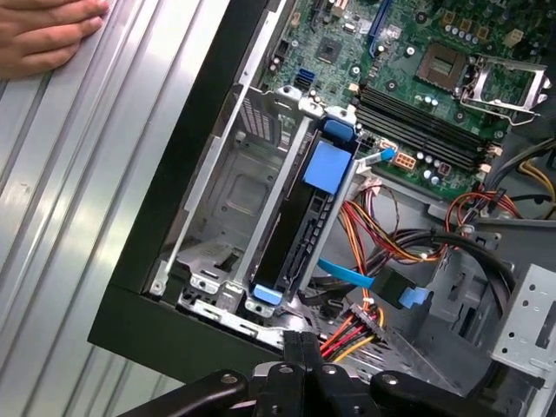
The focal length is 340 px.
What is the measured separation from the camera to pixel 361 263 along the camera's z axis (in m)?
0.28

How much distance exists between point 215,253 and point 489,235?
9.47 inches

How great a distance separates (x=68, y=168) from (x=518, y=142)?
0.47 m

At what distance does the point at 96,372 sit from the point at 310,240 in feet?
0.98

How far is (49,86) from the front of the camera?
35.4 centimetres

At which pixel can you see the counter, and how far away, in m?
(77, 217), 0.358 m

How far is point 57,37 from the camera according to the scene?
32.9 cm

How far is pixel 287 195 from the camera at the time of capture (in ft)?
0.67

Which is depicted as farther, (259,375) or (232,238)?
(232,238)

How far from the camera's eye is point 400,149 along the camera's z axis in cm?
34.0

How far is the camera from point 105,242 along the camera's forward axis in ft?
1.18

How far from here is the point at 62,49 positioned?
340 millimetres

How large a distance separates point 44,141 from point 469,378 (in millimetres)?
447

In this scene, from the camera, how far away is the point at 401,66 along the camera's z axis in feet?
1.12

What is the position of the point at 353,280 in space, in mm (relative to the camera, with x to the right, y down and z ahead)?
(53, 47, 241)

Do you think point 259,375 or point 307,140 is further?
point 307,140

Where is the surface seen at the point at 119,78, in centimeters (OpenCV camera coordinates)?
(-16.7, -14.1, 35.8)

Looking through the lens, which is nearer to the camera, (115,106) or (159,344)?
(159,344)
